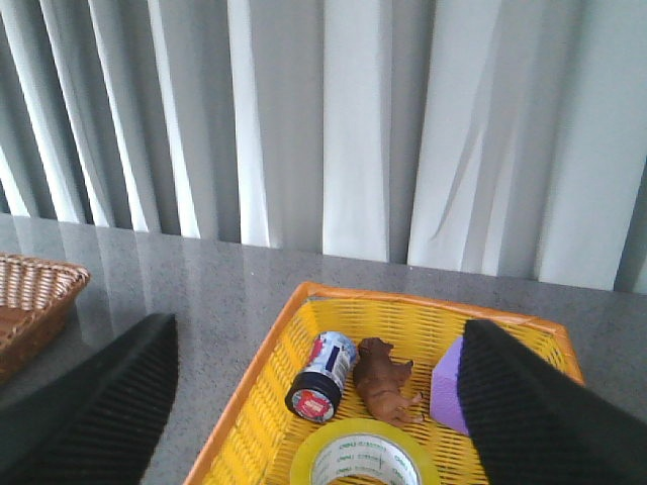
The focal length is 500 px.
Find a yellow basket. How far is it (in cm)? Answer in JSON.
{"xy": [257, 437], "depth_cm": 41.6}
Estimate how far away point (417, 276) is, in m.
0.709
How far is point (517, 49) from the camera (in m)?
0.575
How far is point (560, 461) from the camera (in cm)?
7.4
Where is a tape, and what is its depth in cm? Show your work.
Location: (349, 447)
Edges: (297, 451), (425, 451)
Size in the image = 425 − 297 = 128 px
True size ≈ 10.2 cm
Distance from the camera = focal length × true size ÷ size in the image = 500 × 10.2 ÷ 128 = 39.8 cm
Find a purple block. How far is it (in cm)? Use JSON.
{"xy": [446, 411], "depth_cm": 45.4}
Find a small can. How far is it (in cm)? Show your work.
Location: (313, 398)
Edges: (304, 417), (345, 336)
Size in the image = √((345 − 304)² + (417 − 336)²) = 91 px
True size ≈ 8.5 cm
Distance from the camera = focal length × true size ÷ size in the image = 500 × 8.5 ÷ 91 = 46.7 cm
